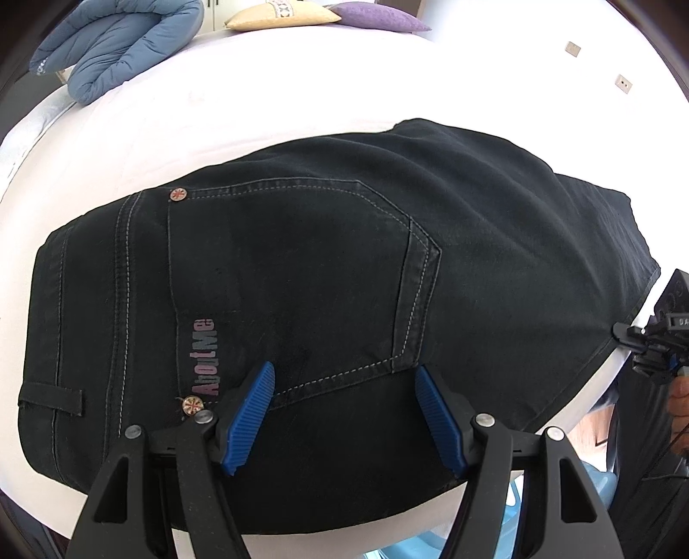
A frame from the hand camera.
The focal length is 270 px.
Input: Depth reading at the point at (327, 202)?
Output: approx. 13.5 centimetres
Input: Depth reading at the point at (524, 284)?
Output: approx. 13.9 centimetres
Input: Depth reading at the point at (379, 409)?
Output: approx. 11.3 centimetres
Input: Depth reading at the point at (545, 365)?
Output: approx. 12.4 centimetres
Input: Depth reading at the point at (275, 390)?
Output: approx. 11.4 centimetres
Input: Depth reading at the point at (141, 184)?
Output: approx. 18.2 centimetres
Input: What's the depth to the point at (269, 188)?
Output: approx. 13.6 centimetres
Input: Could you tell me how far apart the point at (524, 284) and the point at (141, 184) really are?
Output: approx. 32.4 centimetres
